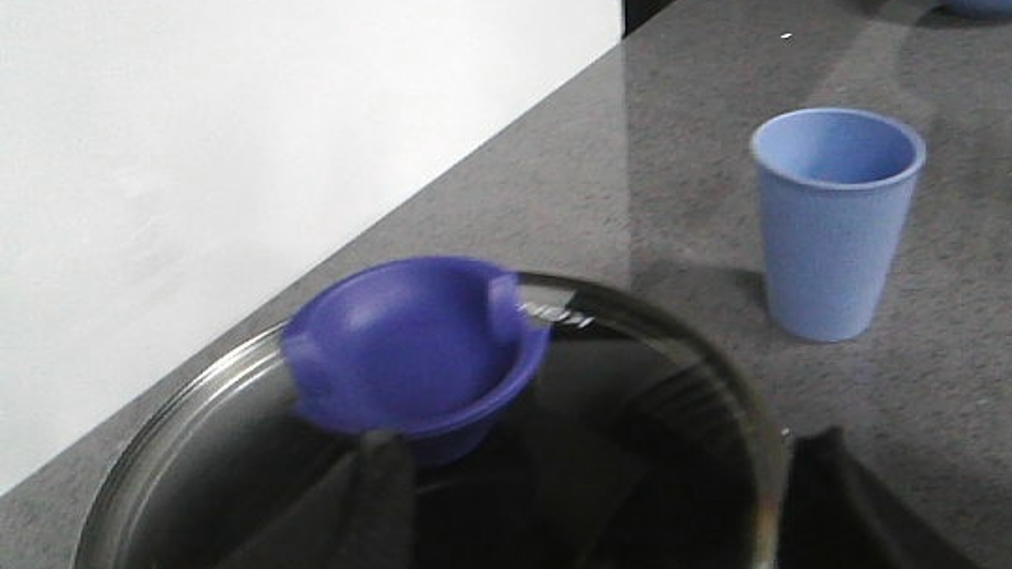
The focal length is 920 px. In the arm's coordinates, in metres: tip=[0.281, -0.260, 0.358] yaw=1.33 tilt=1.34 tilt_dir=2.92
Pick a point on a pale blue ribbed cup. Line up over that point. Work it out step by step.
Pale blue ribbed cup: at (832, 228)
Where the gripper would land: below the picture
Gap right in the picture ≈ 0.107 m
Gap up in the picture ≈ 0.294 m
Picture right, in the arm's axes = (cos(yaw), sin(yaw)) = (cos(1.33), sin(1.33)) = (0.238, 0.971)
Picture up, in the arm's axes = (-sin(yaw), cos(yaw)) = (-0.971, 0.238)
Move = gap right · picture right + gap up · picture up = 0.107 · (0.238, 0.971) + 0.294 · (-0.971, 0.238) = (-0.260, 0.174) m
Target = tip + move = (0.281, -0.260) + (-0.260, 0.174) = (0.021, -0.086) m
Distance to move = √((-0.260)² + 0.174²) = 0.313 m
Lined up before moving (within 0.02 m)? 0.313 ≥ 0.02, so no
